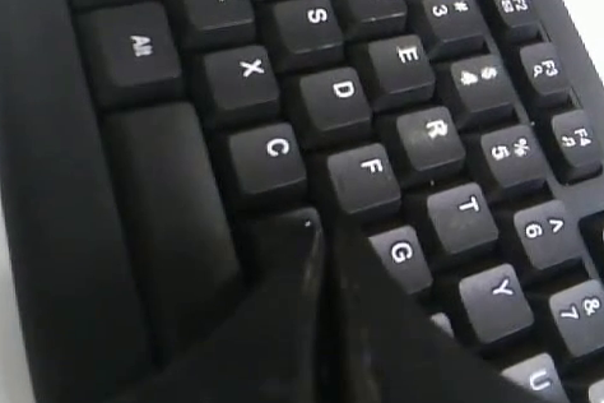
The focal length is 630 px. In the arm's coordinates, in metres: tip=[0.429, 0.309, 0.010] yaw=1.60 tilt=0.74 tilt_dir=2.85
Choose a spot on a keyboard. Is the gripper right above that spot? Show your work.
Keyboard: pixel (241, 41)
Spot straight below the gripper: (318, 307)
Error right in the picture ~ -0.018 m
Error up in the picture ~ 0.058 m
Picture right, in the arm's axes = (cos(yaw), sin(yaw)) = (cos(1.60), sin(1.60)) = (-0.029, 1.000)
Picture up, in the arm's axes = (-sin(yaw), cos(yaw)) = (-1.000, -0.029)
Move = error right * picture right + error up * picture up = -0.018 * (-0.029, 1.000) + 0.058 * (-1.000, -0.029) = (-0.057, -0.020) m
Target = tip + move = (0.429, 0.309) + (-0.057, -0.020) = (0.372, 0.289) m
Distance to move = sqrt((-0.057)**2 + (-0.020)**2) = 0.060 m
Lined up (within 0.02 m)? 0.060 >= 0.02, so no
